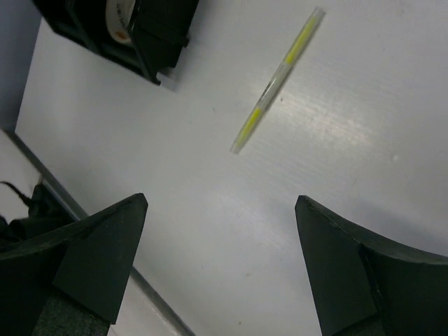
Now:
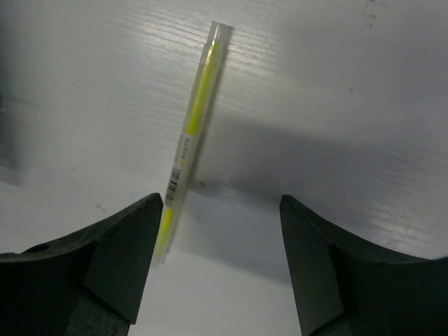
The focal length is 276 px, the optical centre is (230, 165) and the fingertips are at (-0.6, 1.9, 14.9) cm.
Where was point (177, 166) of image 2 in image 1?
[273, 79]
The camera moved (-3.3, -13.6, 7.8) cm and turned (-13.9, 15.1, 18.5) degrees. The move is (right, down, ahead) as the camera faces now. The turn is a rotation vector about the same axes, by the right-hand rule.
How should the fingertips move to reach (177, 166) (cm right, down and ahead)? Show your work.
Match in image 1: (273, 79)
Lens distortion: small
Without the rotation = (273, 79) rotated by (13.9, -15.1, -18.5) degrees = (156, -1)
Disparity in y = -1 - 166 = -167 px
Pixels from centre = -1 - 165 = -166 px
Depth = (focal length · move down - pixels from centre · move ahead) / disparity = (276 · (-13.6) - (-166) · 7.8) / (-167) = (-3753.6 - (-1294.8)) / (-167) = -2458.8 / (-167) = 14.7 cm
Right of the camera = (x - centre x) · depth / focal length = (177 - 230) · 14.7 / 276 = -2.8 cm
Down from the camera = (y - centre y) · depth / focal length = (166 - 165) · 14.7 / 276 = 0.1 cm
Offset = (right, down, depth) - fingertips = (-2.8, 0.1, 14.7) - (-0.6, 1.9, 14.9) = (-2.2, -1.8, -0.2) cm
Would closing now pinch that exact spot? maybe
